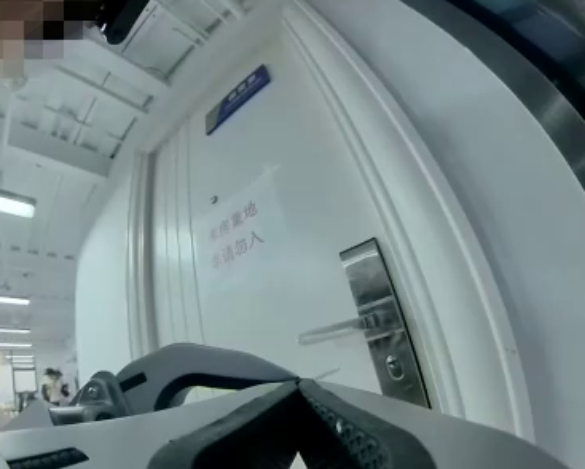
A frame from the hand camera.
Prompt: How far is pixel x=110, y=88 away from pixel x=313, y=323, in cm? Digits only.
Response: 178.3

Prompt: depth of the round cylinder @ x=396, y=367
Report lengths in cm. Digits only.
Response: 31.2

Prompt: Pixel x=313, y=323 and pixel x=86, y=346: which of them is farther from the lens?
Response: pixel x=86, y=346

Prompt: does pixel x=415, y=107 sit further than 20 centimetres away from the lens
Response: yes

